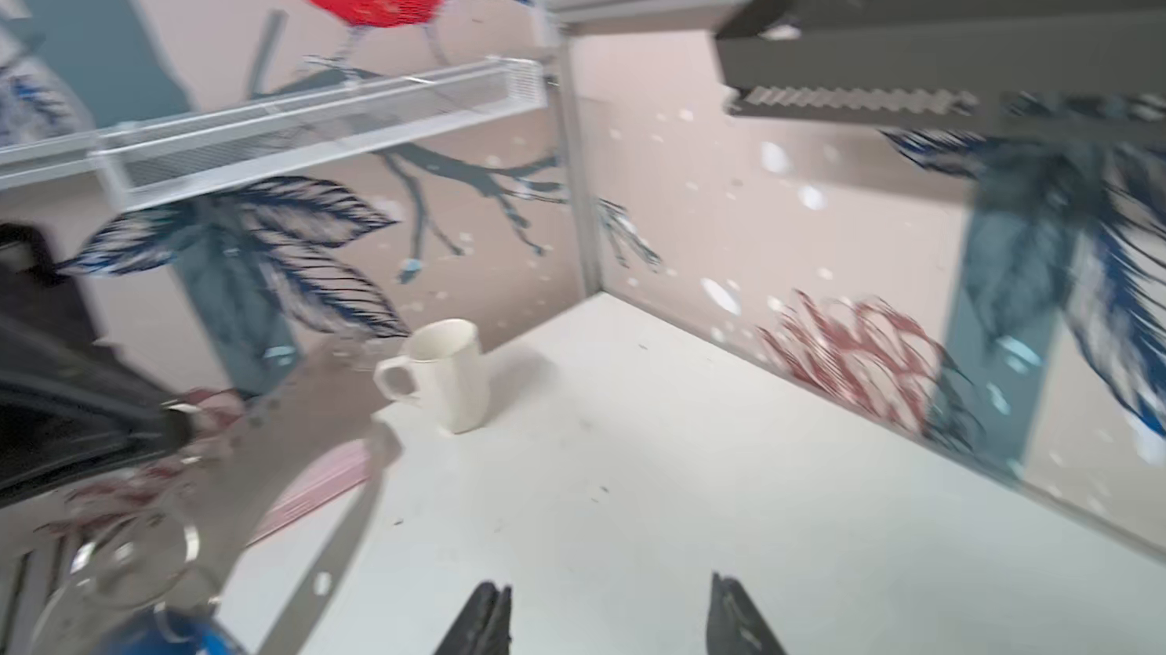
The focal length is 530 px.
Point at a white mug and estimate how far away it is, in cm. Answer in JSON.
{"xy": [440, 351], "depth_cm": 63.8}
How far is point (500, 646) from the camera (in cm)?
9.0
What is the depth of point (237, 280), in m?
0.63
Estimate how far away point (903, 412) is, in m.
0.58
